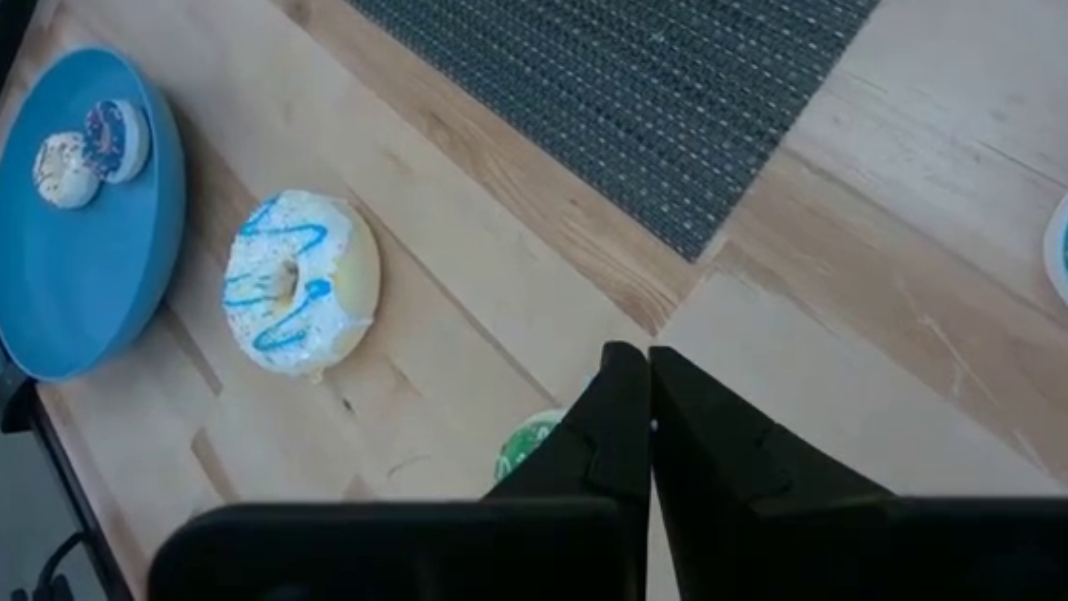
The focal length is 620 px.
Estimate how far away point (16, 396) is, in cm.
41.8
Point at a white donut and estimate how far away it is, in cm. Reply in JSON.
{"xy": [303, 274], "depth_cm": 26.1}
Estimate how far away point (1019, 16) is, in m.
0.175
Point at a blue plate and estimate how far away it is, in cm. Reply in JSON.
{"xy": [82, 259], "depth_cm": 39.4}
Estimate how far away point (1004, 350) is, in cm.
17.0
